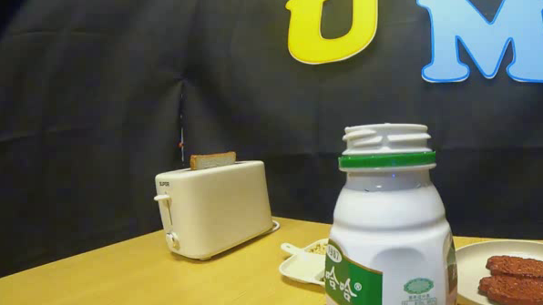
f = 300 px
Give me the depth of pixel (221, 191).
About 59.8 centimeters.
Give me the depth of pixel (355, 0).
About 79.6 centimeters.
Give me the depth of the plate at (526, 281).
About 20.8 centimeters.
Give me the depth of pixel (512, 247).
About 29.0 centimeters.
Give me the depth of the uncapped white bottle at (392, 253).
About 8.7 centimeters.
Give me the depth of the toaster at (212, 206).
About 57.4 centimeters.
